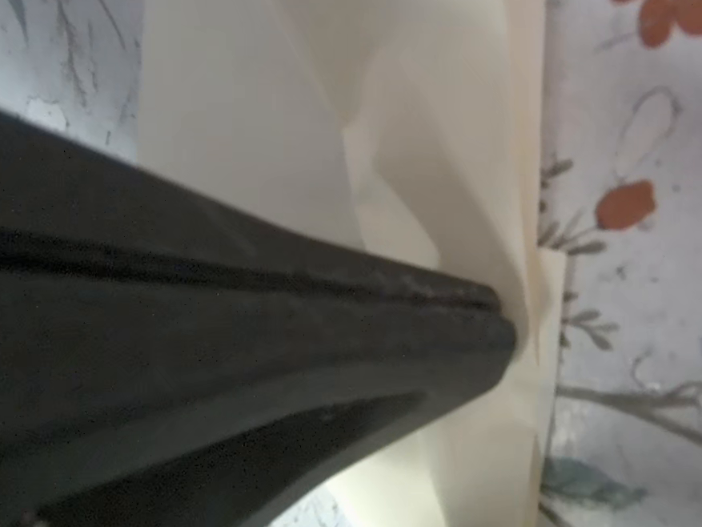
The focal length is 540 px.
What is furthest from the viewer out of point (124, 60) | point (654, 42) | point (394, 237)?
point (124, 60)

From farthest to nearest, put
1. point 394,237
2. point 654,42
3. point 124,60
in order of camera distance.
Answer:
point 124,60 → point 394,237 → point 654,42

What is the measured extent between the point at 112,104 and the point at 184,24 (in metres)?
0.036

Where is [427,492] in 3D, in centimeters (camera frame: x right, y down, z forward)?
(1.5, 4.3, 10.3)

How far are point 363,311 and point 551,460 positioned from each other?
0.152ft

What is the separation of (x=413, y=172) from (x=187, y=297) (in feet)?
0.173

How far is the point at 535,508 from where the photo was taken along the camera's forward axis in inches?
3.52

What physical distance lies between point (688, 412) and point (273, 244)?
0.210ft

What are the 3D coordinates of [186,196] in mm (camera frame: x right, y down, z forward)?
(-18, -7, 70)

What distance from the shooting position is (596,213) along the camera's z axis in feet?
0.260

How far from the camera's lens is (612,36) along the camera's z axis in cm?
7.6

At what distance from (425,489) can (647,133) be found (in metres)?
0.074

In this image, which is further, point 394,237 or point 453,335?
point 394,237

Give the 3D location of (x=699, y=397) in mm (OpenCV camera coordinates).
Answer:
(52, 19, 70)

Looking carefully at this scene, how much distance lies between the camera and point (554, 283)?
0.279 feet

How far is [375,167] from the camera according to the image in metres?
0.108

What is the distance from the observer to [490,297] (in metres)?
0.084

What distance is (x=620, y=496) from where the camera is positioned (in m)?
0.079

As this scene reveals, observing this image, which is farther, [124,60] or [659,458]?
[124,60]

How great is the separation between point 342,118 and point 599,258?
0.189 ft

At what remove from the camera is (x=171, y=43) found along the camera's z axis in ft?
0.485

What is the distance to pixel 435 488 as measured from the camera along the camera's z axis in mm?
102

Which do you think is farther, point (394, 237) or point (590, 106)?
point (394, 237)
